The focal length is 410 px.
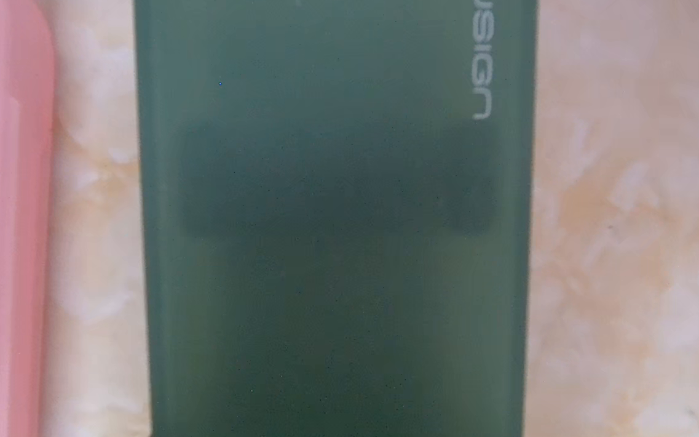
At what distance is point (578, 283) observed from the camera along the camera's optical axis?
0.369 feet

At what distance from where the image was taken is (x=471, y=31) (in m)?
0.08

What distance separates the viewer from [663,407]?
115 mm

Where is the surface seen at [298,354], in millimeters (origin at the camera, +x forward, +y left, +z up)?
(76, 10, -24)

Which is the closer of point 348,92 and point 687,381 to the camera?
point 348,92

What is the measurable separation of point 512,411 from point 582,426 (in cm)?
4.9

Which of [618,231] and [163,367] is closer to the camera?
[163,367]

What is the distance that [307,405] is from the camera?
7.6 cm

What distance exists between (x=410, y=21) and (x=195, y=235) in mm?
53

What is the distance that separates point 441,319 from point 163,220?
0.182 ft

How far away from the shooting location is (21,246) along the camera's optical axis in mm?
85

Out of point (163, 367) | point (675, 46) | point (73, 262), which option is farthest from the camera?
point (675, 46)

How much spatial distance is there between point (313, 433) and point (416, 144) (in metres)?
0.06

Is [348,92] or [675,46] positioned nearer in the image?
[348,92]

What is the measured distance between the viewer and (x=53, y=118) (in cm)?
9.7

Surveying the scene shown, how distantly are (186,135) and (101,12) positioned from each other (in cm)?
4.8

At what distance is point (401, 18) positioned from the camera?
0.258ft

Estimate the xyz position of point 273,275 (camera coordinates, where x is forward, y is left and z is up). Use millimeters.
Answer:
(77, 14, -10)

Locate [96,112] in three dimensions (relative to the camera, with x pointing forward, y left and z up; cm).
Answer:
(9.8, 6.1, 2.3)

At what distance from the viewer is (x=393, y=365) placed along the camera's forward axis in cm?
7.7

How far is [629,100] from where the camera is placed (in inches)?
4.55

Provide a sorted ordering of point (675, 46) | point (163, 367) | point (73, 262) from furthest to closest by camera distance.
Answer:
1. point (675, 46)
2. point (73, 262)
3. point (163, 367)
